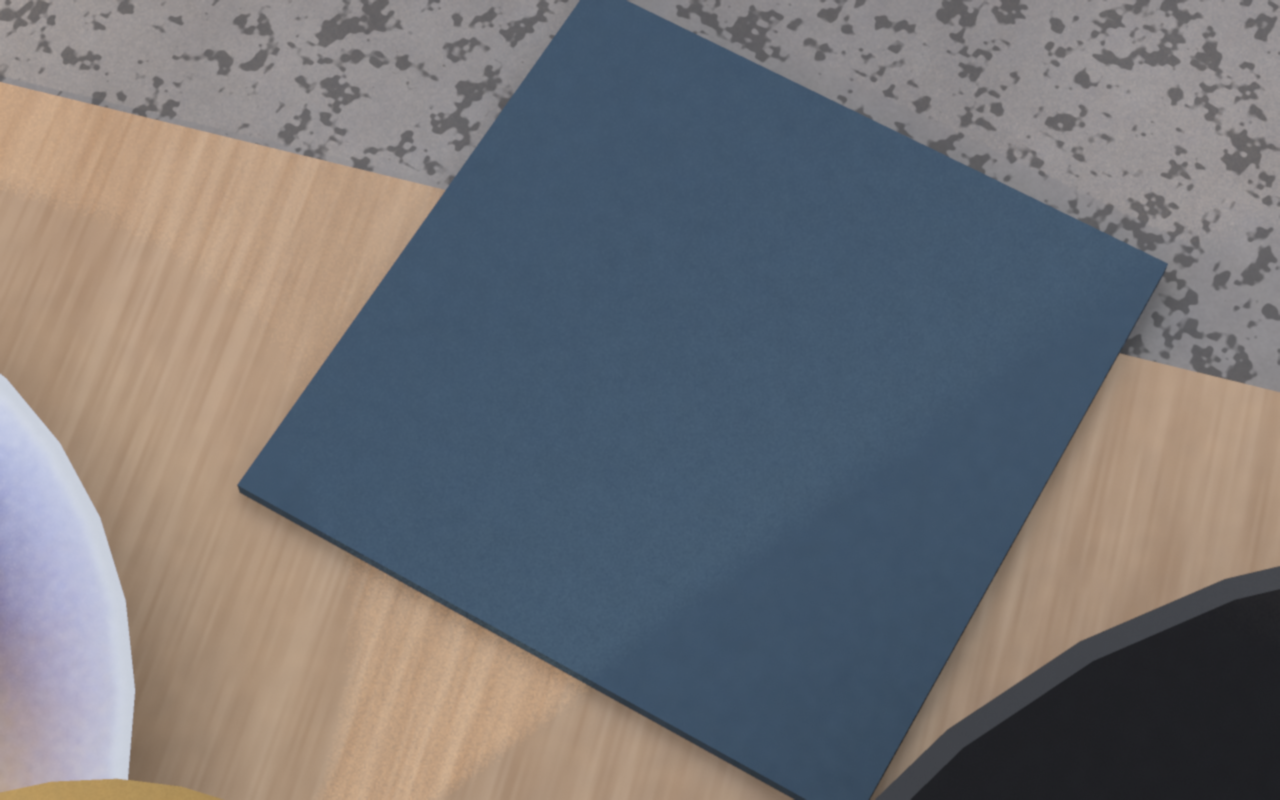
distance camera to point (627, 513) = 0.38 m
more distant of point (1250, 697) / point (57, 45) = point (57, 45)
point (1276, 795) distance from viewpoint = 0.35 m
